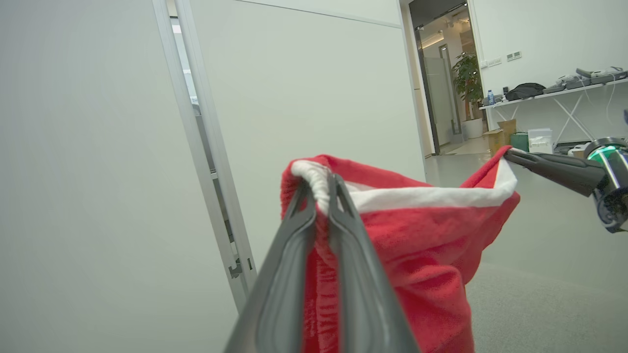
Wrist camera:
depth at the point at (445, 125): 4.021 m
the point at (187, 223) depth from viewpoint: 0.603 m
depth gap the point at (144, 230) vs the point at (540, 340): 0.164 m
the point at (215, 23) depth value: 0.659 m
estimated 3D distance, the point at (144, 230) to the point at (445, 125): 4.442 m
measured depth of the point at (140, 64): 0.555 m
